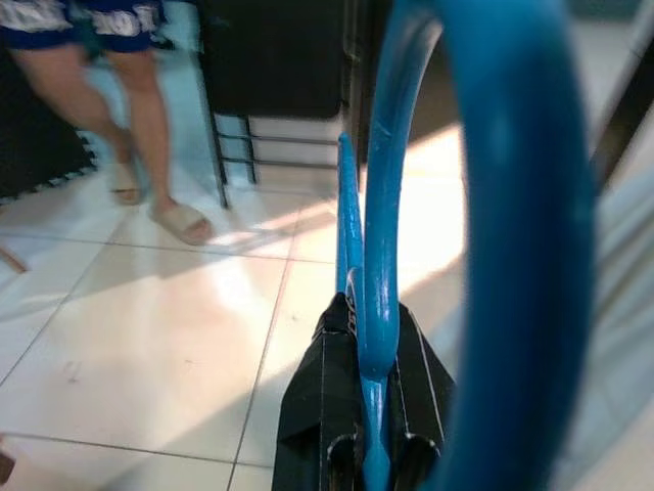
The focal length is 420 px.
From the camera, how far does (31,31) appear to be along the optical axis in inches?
37.25

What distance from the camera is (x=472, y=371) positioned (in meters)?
0.048

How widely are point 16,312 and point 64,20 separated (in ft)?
2.368

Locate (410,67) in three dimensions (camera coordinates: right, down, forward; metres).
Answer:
(0.014, -0.030, 0.072)

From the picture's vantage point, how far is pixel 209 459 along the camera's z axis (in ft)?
2.617

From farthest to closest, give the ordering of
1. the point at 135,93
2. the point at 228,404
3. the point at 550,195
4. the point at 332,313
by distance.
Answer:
1. the point at 135,93
2. the point at 228,404
3. the point at 332,313
4. the point at 550,195

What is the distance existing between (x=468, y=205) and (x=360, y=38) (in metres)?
1.054

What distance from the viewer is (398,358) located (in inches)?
2.89

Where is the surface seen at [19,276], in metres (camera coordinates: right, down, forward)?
(-0.854, 0.097, 1.129)

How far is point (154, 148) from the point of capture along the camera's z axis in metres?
1.190

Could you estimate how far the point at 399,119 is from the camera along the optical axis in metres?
0.079

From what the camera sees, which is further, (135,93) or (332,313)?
(135,93)

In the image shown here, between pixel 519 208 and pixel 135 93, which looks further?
pixel 135 93

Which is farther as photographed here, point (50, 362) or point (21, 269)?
point (21, 269)

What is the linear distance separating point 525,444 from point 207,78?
1189mm

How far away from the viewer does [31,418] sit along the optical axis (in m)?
0.857

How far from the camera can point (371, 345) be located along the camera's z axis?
0.237ft

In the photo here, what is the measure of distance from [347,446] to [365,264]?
3.2 cm

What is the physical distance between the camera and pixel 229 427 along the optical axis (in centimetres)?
83.6

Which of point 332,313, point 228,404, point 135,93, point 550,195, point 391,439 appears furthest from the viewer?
point 135,93

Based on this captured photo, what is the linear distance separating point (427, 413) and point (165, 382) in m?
0.958

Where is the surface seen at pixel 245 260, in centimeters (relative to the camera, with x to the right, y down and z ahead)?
(-23.3, 5.1, 113.9)

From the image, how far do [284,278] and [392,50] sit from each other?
102.8 centimetres
